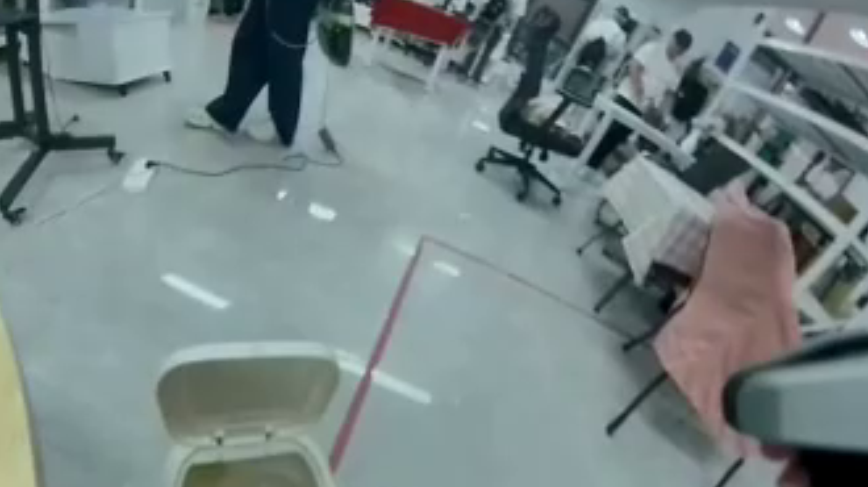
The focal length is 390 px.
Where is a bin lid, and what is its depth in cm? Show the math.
Pixel: (214, 390)
Endpoints: (156, 397), (337, 382)
Apparent size = √((337 − 156)² + (397 − 382)²) = 182 px
Real size ≈ 18.1 cm
Depth = focal length × real size ÷ apparent size = 390 × 18.1 ÷ 182 = 38.8 cm
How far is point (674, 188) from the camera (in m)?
1.639
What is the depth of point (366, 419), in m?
1.028
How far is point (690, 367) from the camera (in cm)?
108.1
